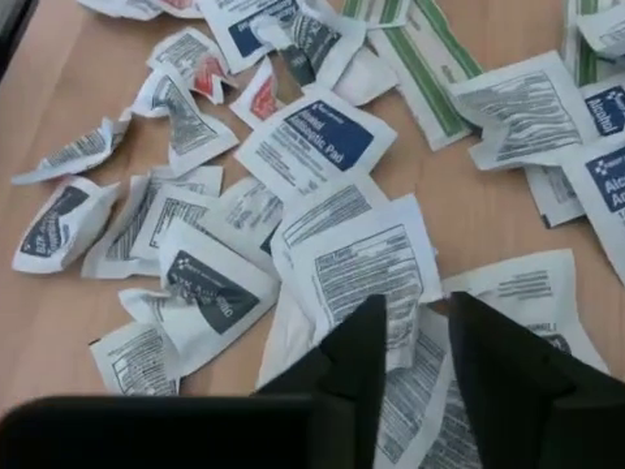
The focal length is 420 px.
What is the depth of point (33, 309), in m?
0.186
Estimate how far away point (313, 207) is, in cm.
16.0
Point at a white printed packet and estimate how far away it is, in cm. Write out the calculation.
Pixel: (319, 138)
Opposite edges: (272, 190), (354, 108)
Span in pixels = √((354 - 272)² + (190 - 108)²) = 116 px
Actual span ≈ 4.7 cm
Distance = focal length · actual span / span in pixels = 420 · 4.7 / 116 = 17.0 cm
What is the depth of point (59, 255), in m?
0.182
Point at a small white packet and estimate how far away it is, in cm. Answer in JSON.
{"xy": [205, 137], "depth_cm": 19.3}
